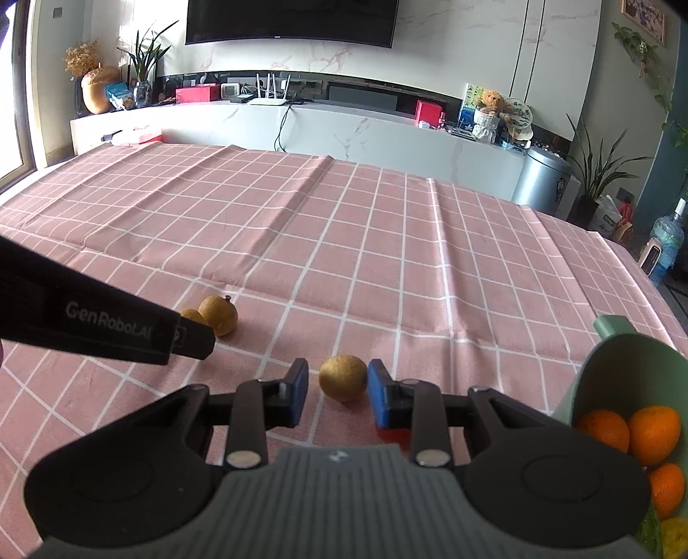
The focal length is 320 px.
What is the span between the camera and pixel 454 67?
4.455 ft

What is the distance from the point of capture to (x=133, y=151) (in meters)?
0.476

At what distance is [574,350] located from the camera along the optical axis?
21.8 cm

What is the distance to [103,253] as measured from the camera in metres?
0.239

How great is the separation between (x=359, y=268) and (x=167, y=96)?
7.379ft

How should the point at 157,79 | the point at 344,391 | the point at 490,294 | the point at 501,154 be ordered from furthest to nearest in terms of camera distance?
the point at 157,79
the point at 501,154
the point at 490,294
the point at 344,391

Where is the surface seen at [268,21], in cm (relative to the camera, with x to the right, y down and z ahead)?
(-38.7, -143.5, 124.4)

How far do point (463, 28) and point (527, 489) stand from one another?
76.16 inches

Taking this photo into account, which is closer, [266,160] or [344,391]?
[344,391]

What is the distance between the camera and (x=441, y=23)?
120.2 cm

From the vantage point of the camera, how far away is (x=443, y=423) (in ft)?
0.232

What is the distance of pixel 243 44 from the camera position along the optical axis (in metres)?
1.418

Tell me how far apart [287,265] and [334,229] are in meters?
0.078

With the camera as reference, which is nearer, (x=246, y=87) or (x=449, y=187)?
(x=449, y=187)

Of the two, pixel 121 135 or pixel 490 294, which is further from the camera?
pixel 121 135

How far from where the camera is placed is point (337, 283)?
248mm

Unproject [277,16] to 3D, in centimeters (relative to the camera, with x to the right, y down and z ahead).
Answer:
(-33.0, -144.4, 122.2)

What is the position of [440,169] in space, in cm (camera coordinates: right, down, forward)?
(51.3, -61.7, 151.2)

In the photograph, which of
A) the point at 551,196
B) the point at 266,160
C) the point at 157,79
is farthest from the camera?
the point at 157,79

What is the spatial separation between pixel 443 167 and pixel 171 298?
5.166 ft

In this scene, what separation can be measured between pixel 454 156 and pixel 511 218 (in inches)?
48.51

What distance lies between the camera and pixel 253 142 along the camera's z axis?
61.46 inches

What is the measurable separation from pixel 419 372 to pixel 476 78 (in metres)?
1.821
